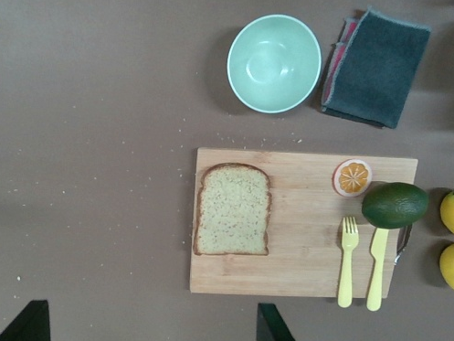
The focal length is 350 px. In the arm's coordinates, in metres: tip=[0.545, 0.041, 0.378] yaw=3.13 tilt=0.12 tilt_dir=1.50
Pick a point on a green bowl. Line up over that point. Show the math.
Green bowl: pixel (275, 53)
Going straight down, the gripper lands at: (171, 162)
Gap right in the picture ≈ 0.143 m
Gap up in the picture ≈ 0.152 m
Picture right, in the arm's axes = (cos(yaw), sin(yaw)) = (cos(3.13), sin(3.13)) = (-1.000, 0.012)
Picture up, in the arm's axes = (-sin(yaw), cos(yaw)) = (-0.012, -1.000)
Move = gap right · picture right + gap up · picture up = 0.143 · (-1.000, 0.012) + 0.152 · (-0.012, -1.000) = (-0.145, -0.150) m
New position = tip + move = (0.545, 0.041) + (-0.145, -0.150) = (0.400, -0.109) m
Distance to move = √((-0.145)² + (-0.150)²) = 0.209 m
Already lined up (within 0.02 m)? 0.209 ≥ 0.02, so no
